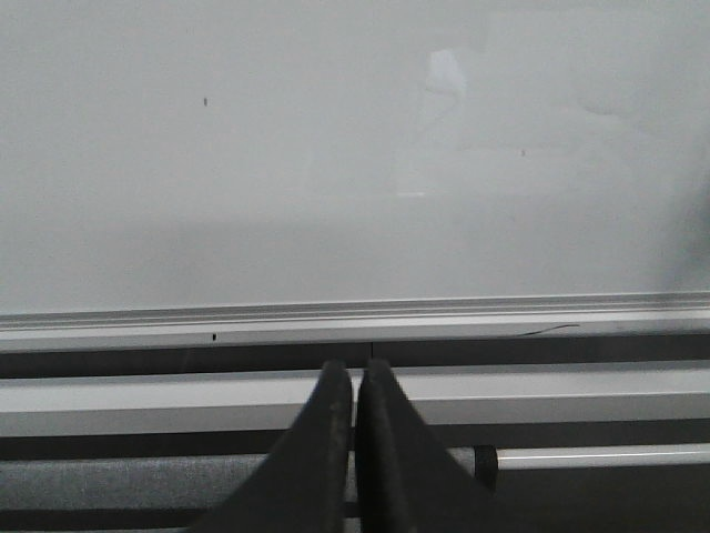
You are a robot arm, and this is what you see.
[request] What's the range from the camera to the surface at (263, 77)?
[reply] The surface at (263, 77) sits about 0.182 m away.
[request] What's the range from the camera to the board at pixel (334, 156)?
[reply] The board at pixel (334, 156) sits about 0.194 m away.
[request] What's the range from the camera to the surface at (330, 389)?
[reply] The surface at (330, 389) sits about 0.096 m away.
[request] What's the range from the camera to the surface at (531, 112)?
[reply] The surface at (531, 112) sits about 0.181 m away.
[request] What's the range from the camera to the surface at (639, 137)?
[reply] The surface at (639, 137) sits about 0.185 m away.
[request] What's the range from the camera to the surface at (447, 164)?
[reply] The surface at (447, 164) sits about 0.192 m away.
